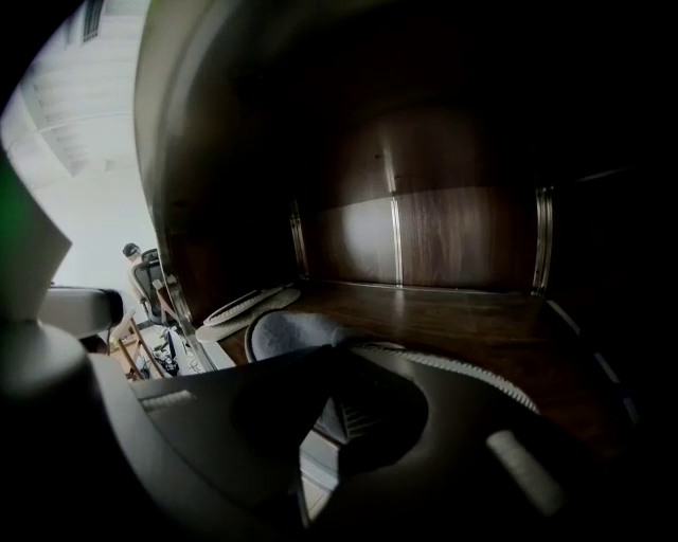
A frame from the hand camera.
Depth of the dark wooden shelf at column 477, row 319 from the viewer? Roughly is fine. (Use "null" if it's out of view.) Approx. 21 centimetres.
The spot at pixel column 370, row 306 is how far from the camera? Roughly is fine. Approx. 32 centimetres.
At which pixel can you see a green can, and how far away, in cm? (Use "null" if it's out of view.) null
